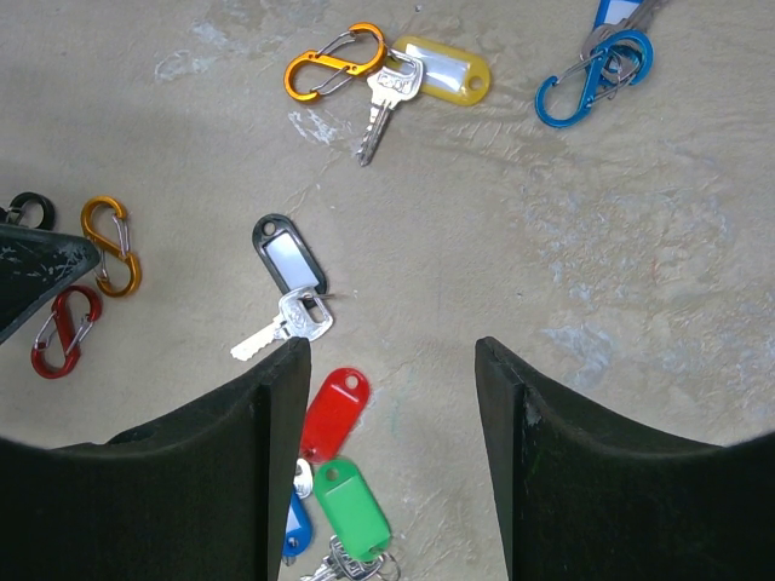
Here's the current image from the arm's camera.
Prompt: For the green tag located at [354, 513] to reach the orange clip located at [119, 251], which vertical direction in the image does it need to move?
Response: Up

Prompt: Which direction, right or left, would a robot push the red S-clip located at [70, 338] to get it to the green tag located at [354, 513]?
Response: Right

Prompt: For moving the red tagged key located at [334, 410] to the blue clip located at [631, 39], state the direction in the image: up or down.
Response: Up

